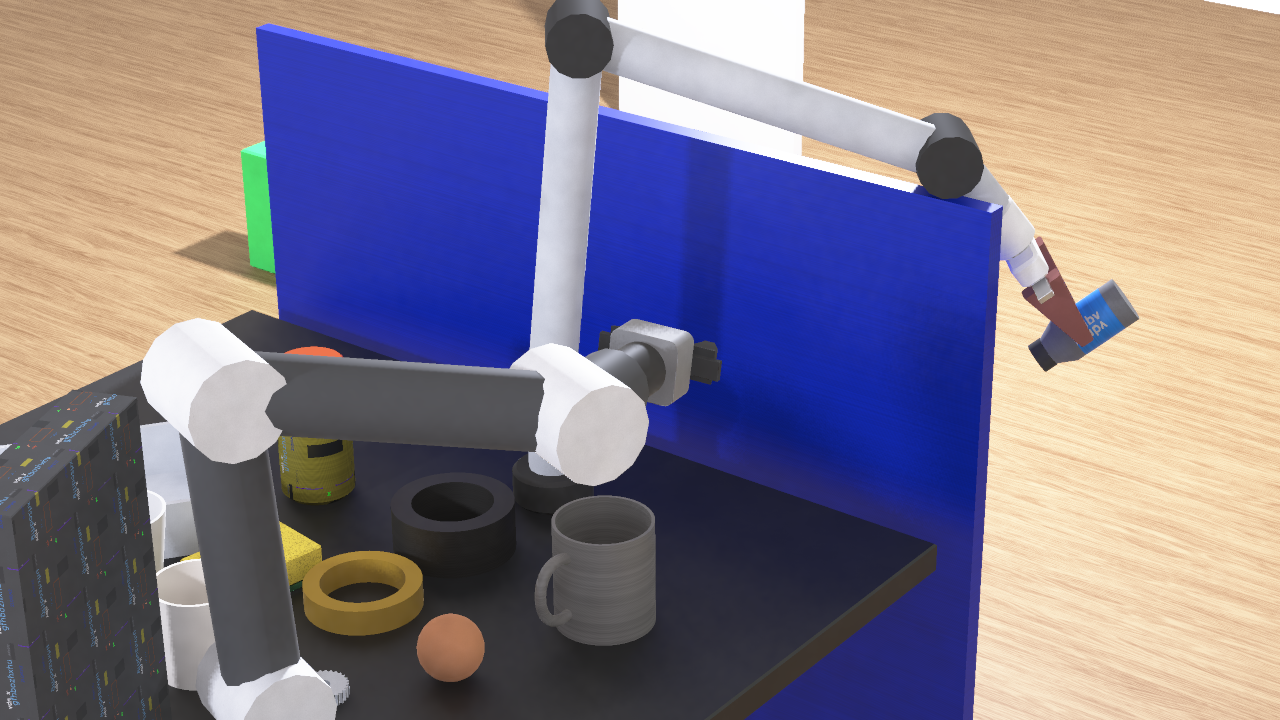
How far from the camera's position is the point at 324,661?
2.063 meters

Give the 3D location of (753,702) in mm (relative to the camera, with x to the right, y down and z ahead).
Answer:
(95, 287, 2033)

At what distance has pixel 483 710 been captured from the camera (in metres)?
1.993

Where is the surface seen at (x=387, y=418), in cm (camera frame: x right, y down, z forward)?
(-17.9, 4.1, 171.8)

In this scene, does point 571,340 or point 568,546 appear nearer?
point 568,546

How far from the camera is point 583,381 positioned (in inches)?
68.10

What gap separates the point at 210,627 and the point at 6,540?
338 millimetres

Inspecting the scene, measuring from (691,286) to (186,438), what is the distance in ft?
2.584

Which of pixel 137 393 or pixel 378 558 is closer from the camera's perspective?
pixel 378 558

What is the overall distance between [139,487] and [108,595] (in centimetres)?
8.8

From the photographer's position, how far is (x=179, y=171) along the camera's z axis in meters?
5.261

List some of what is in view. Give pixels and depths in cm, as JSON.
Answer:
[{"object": "bottle", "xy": [1099, 320], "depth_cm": 224.5}]

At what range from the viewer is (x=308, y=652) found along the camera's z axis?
81.75 inches

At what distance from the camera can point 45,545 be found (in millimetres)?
1732

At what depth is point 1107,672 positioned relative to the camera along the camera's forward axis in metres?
3.424

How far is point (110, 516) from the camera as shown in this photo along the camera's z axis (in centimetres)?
182.7

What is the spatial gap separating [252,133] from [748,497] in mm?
3366

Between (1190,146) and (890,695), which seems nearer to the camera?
(890,695)
